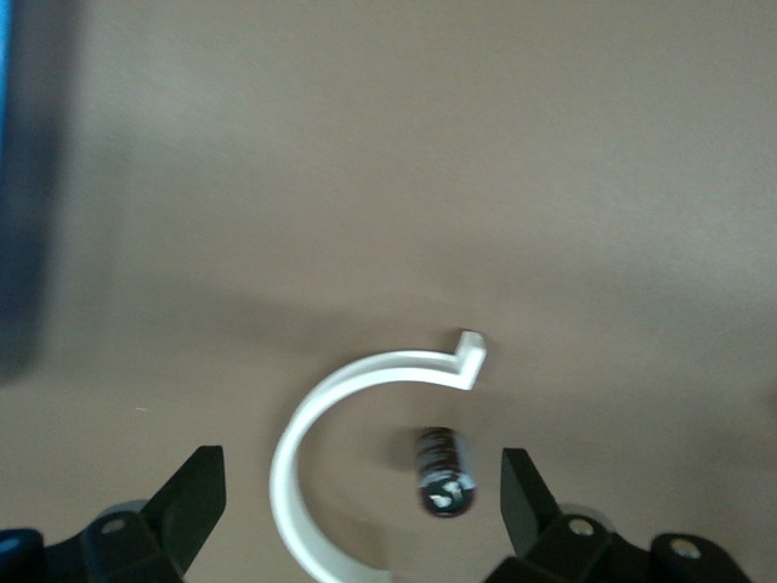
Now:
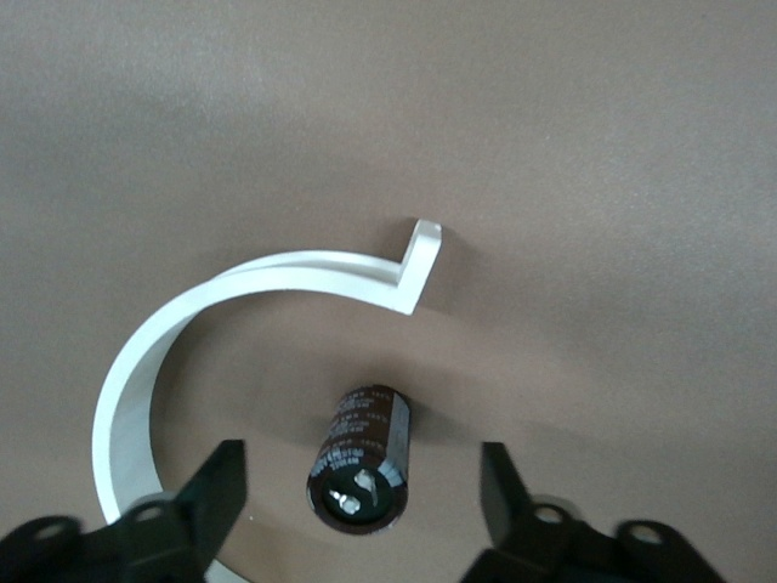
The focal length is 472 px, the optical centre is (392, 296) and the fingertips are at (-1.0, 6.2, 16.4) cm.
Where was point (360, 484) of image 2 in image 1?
[447, 489]
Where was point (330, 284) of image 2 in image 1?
[416, 376]
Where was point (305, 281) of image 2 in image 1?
[400, 375]
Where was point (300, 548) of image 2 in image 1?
[393, 535]
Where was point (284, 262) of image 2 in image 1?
[383, 363]
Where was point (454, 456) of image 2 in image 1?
[492, 465]
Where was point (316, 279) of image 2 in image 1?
[407, 374]
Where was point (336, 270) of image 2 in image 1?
[418, 366]
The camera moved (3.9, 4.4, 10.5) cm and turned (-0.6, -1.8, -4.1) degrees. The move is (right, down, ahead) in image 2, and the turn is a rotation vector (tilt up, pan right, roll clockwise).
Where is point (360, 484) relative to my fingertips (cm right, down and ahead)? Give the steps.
In image 1: (447, 489)
Lens distortion: small
With the camera's turn undone = (447, 489) rotated by (0.6, 1.8, 4.1) degrees = (448, 488)
Disparity in x = 448 - 360 = 88 px
Pixels from centre = 448 - 392 = 56 px
Depth = (focal length · move right - pixels from centre · move ahead) / disparity = (472 · 3.9 - 56 · 10.5) / 88 = (1840.8 - 588) / 88 = 1252.8 / 88 = 14.2 cm
Right of the camera = (x - centre x) · depth / focal length = (360 - 392) · 14.2 / 472 = -1.0 cm
Down from the camera = (y - centre y) · depth / focal length = (484 - 296) · 14.2 / 472 = 5.7 cm
Offset = (right, down, depth) - fingertips = (-1.0, 5.7, 14.2) - (-1.0, 6.2, 16.4) = (0.0, -0.5, -2.2) cm
If I closed now, would that point be between the fingertips? yes
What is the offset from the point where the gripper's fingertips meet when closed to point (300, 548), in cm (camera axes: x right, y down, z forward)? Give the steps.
In image 1: (393, 535)
Lens distortion: small
With the camera's turn undone = (393, 535) rotated by (0.6, 1.8, 4.1) degrees = (391, 529)
Disparity in x = 391 - 300 = 91 px
Pixels from centre = 391 - 392 = -1 px
Depth = (focal length · move right - pixels from centre · move ahead) / disparity = (472 · 3.9 - (-1) · 10.5) / 91 = (1840.8 - (-10.5)) / 91 = 1851.3 / 91 = 20.3 cm
Right of the camera = (x - centre x) · depth / focal length = (300 - 392) · 20.3 / 472 = -4.0 cm
Down from the camera = (y - centre y) · depth / focal length = (548 - 296) · 20.3 / 472 = 10.8 cm
Offset = (right, down, depth) - fingertips = (-4.0, 10.8, 20.3) - (-1.0, 6.2, 16.4) = (-3.0, 4.6, 3.9) cm
If I closed now, would that point be between the fingertips? no
